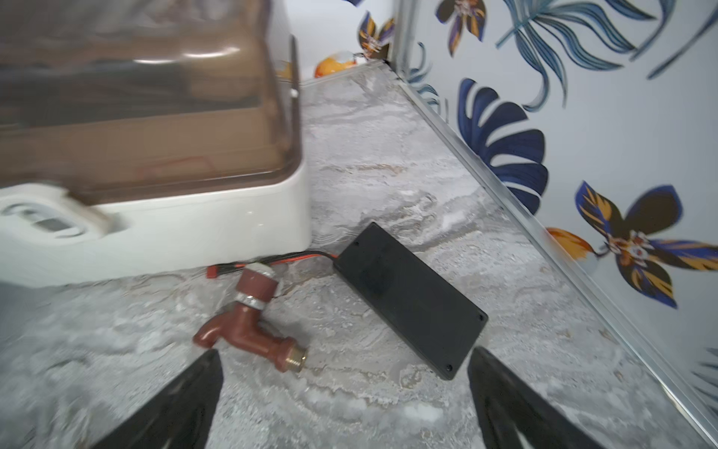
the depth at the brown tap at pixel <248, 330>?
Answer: 0.237 m
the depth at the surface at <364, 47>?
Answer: 0.515 m
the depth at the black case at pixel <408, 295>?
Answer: 0.249 m
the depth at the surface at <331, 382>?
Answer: 0.235 m
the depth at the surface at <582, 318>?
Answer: 0.264 m
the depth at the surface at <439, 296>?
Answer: 0.248 m
